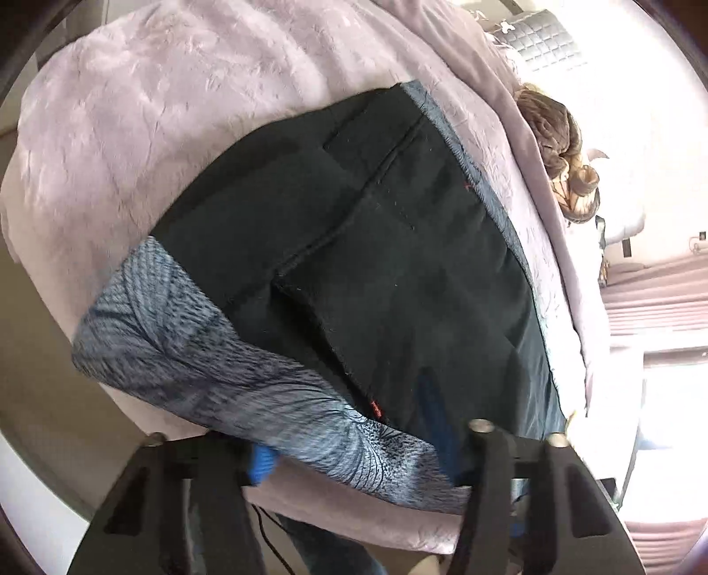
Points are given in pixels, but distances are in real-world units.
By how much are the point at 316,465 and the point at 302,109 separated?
21.3 centimetres

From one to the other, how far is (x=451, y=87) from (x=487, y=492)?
429mm

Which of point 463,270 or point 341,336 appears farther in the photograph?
point 463,270

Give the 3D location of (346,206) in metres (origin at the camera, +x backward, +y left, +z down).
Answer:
(-0.155, 0.005, -0.055)

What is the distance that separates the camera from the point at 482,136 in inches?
11.73

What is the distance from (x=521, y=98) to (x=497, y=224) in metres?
0.407

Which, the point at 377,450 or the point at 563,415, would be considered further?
the point at 563,415

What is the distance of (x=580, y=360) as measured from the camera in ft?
1.849

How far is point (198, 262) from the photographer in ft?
0.351

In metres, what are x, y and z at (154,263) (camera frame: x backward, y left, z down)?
(-0.093, 0.086, -0.016)

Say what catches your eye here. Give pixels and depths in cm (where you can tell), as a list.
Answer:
- black pants (398, 266)
- lilac bed cover (155, 146): 10.2 cm

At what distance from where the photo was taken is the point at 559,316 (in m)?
0.432

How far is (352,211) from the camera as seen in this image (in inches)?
6.16

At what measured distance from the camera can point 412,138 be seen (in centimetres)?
20.8

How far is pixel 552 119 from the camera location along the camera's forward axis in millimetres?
353

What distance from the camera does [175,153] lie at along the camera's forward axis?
4.30 inches

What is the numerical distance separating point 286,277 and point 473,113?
0.369 meters

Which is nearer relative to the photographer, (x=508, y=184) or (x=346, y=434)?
(x=346, y=434)
